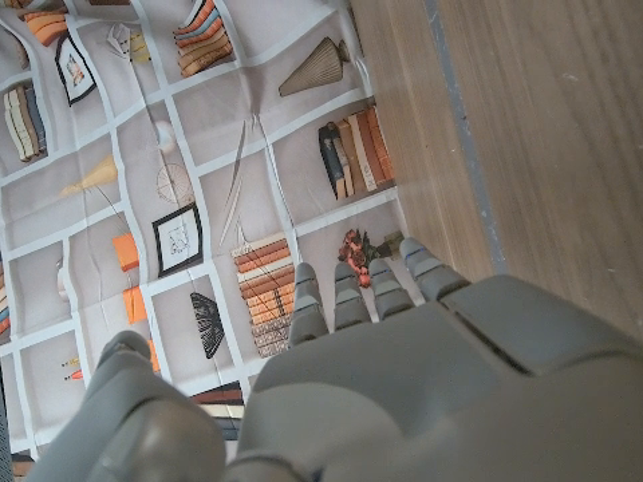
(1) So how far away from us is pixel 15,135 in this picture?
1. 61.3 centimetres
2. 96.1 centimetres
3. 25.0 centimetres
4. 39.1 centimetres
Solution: 1
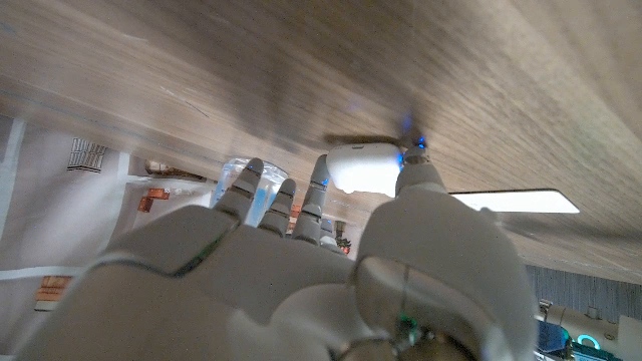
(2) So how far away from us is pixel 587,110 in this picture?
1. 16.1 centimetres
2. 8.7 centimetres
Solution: 2
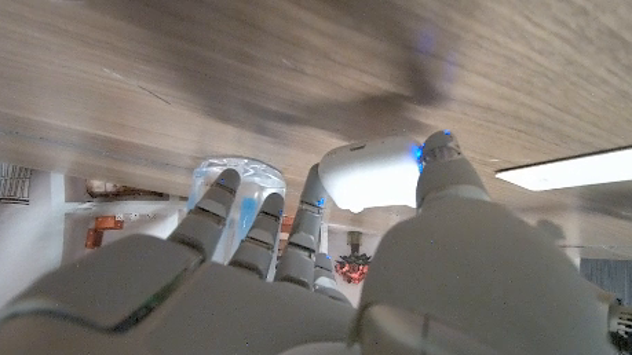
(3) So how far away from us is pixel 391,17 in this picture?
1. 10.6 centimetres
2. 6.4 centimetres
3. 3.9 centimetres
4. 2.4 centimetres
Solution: 1
